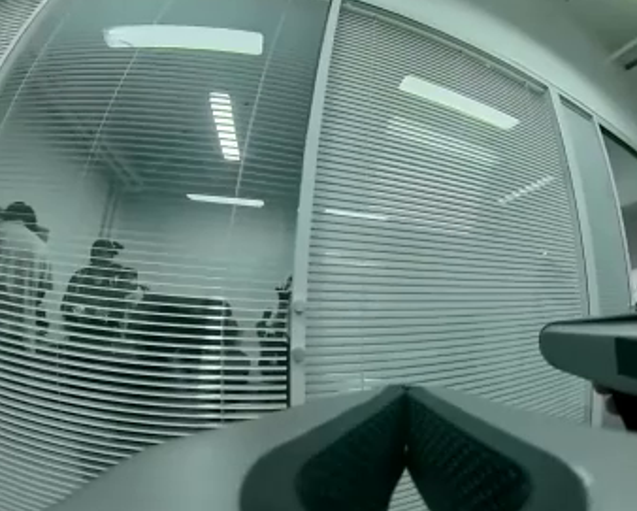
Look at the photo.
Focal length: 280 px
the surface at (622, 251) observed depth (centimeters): 88.9
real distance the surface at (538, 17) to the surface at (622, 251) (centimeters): 168.0
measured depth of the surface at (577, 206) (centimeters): 87.0
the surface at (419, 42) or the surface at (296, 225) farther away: surface at (419, 42)
